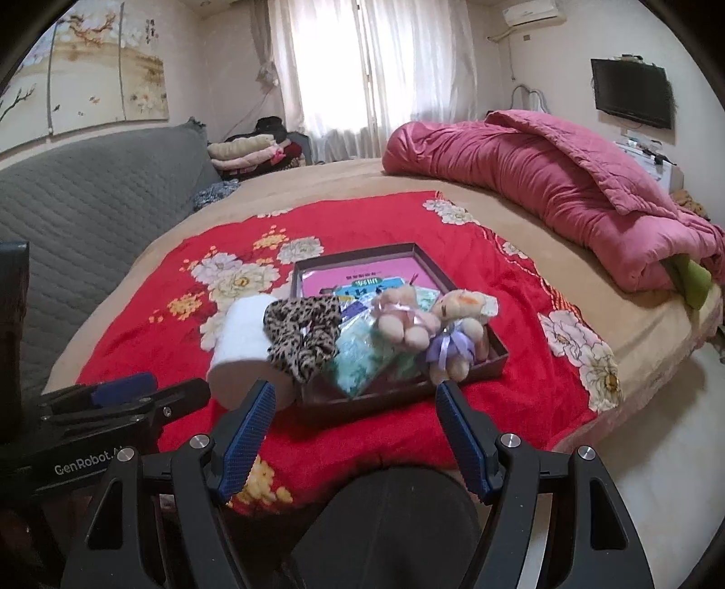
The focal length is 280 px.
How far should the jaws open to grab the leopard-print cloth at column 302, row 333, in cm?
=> I'd say 6.7 cm.
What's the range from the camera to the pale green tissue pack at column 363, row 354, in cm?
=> 25.6 cm from the camera.
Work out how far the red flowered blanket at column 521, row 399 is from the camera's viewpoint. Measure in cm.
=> Close to 24.3 cm.
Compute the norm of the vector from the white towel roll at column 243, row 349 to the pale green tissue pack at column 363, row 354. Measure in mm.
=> roughly 116 mm
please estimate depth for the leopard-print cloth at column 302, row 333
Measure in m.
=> Depth: 0.266 m.
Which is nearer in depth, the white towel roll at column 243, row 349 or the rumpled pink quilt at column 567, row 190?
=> The white towel roll is nearer.
